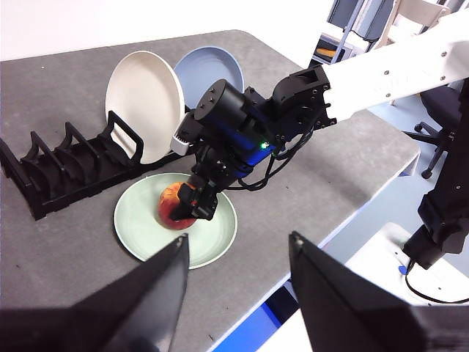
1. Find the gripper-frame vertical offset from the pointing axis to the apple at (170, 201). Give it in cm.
14.6 down
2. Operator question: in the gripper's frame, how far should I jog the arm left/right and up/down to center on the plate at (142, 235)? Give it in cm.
15.6 to the left and 20.4 down
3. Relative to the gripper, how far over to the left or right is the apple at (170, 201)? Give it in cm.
10.8 to the left
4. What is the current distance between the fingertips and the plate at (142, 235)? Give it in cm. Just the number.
43.7
